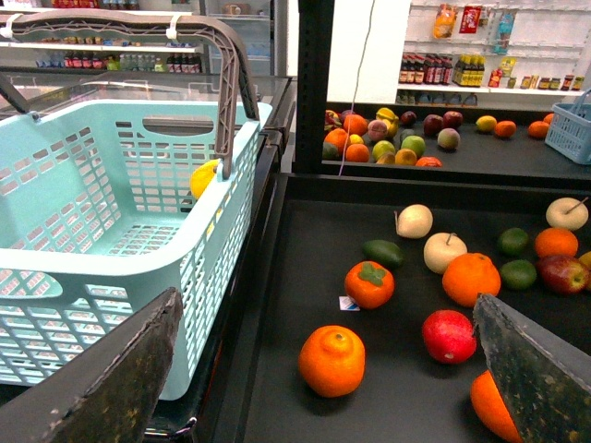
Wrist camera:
### Point to a light teal plastic basket, then give the depth in mm.
(x=110, y=268), 198 mm

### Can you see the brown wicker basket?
No.

